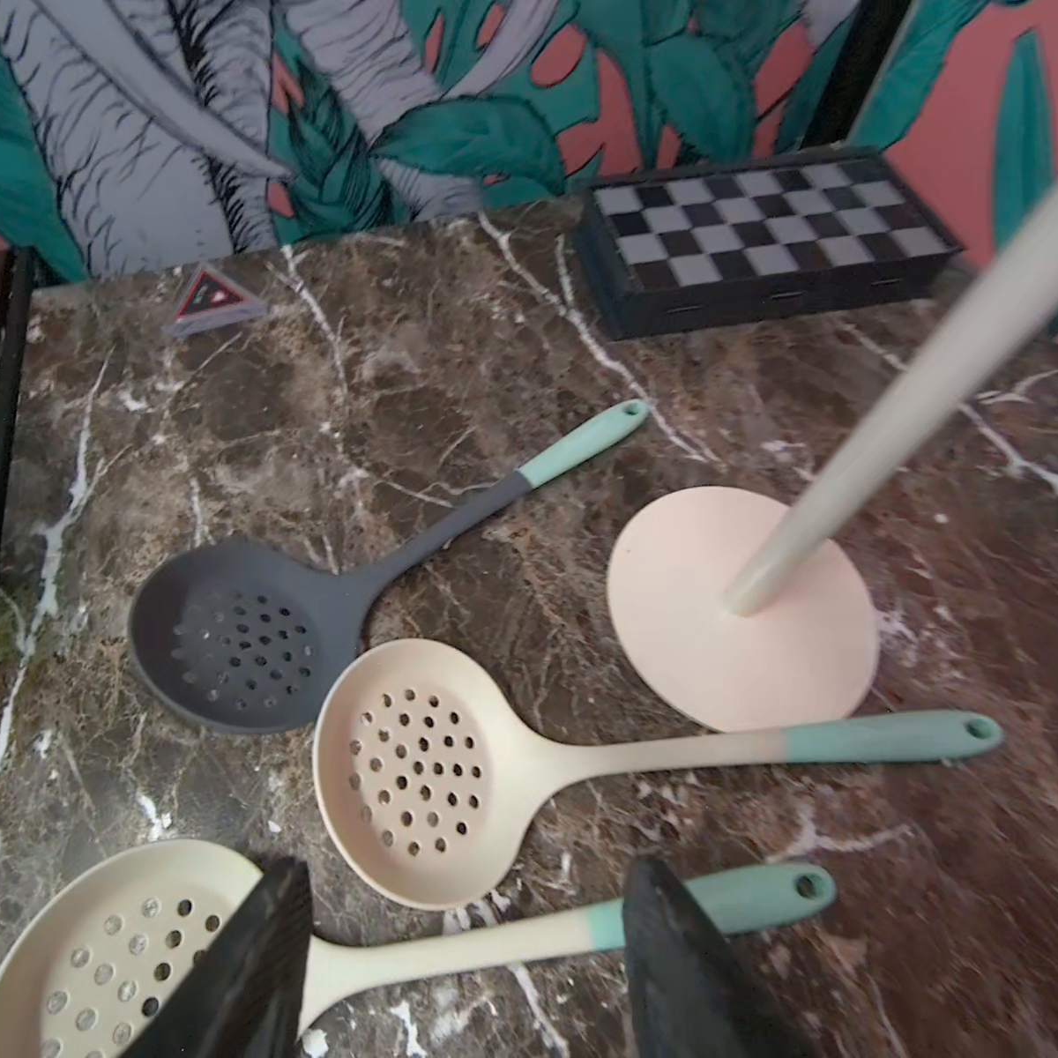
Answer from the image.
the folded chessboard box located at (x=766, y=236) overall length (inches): 10.1
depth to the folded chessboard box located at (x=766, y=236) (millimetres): 416
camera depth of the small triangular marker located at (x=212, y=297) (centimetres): 42.9
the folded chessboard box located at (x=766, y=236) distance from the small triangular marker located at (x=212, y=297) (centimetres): 39.6
